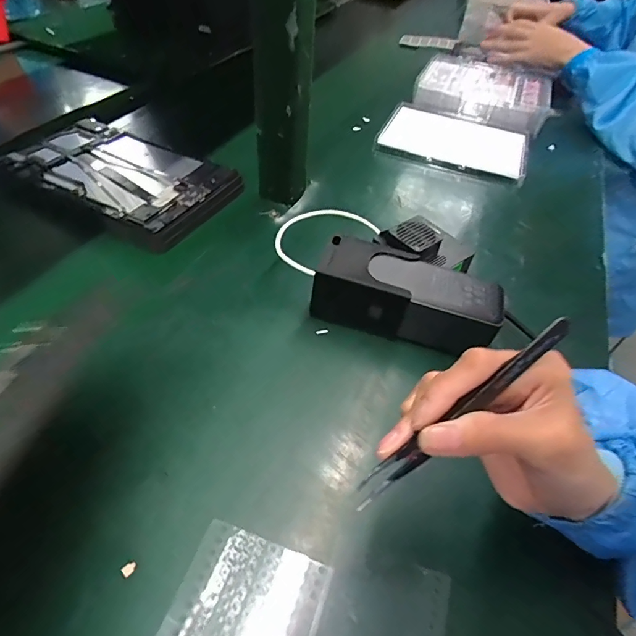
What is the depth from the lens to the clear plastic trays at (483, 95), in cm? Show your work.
Edge pixels: (418, 75), (554, 113)
True span across the view ~ 25.0 cm
Apparent span = sqrt((554 - 418)**2 + (113 - 75)**2) = 141 px
Focal length ~ 430 px
Depth = focal length * true span / apparent span = 430 * 25.0 / 141 = 76.2 cm
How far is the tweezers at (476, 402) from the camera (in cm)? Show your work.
Edge pixels: (358, 506), (569, 326)
True span across the view ~ 12.2 cm
Apparent span = sqrt((569 - 358)**2 + (506 - 326)**2) = 277 px
Depth = focal length * true span / apparent span = 430 * 12.2 / 277 = 18.9 cm
